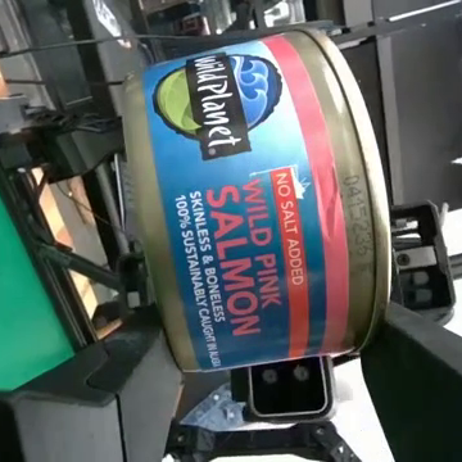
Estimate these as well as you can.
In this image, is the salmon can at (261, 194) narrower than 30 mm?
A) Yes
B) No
B
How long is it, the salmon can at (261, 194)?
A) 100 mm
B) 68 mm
B
